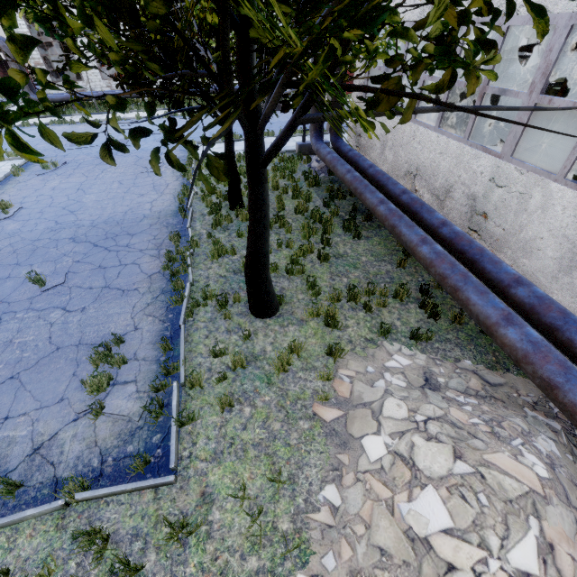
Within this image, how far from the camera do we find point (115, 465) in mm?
4535

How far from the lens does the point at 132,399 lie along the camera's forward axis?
5305mm

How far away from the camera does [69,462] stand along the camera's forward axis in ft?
15.0

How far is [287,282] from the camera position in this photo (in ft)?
25.5

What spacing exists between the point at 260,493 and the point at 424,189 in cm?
959

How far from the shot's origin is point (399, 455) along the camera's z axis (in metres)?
3.98

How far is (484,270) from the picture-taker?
20.5 feet

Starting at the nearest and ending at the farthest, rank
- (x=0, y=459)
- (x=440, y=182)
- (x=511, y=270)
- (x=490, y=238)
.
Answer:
(x=0, y=459)
(x=511, y=270)
(x=490, y=238)
(x=440, y=182)

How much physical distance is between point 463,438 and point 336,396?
2.04 meters

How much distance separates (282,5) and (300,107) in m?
1.44

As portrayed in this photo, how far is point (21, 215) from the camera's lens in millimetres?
11047

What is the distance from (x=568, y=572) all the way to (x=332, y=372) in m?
3.45

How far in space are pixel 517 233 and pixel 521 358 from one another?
3.49m

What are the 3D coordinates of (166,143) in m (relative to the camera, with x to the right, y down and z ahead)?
(-1.16, -1.38, 2.75)

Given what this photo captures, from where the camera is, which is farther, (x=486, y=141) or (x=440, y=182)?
(x=486, y=141)

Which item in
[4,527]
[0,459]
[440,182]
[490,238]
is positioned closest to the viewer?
[4,527]

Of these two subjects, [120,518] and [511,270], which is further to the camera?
[511,270]

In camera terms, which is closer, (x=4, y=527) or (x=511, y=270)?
(x=4, y=527)

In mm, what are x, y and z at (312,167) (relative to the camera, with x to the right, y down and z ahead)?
(1184, -6009, 14297)

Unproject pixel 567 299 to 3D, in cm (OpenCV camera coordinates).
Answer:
(565, 23, 584)

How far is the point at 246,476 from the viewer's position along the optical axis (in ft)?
14.4

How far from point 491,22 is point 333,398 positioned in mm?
5146

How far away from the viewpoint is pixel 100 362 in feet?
19.3
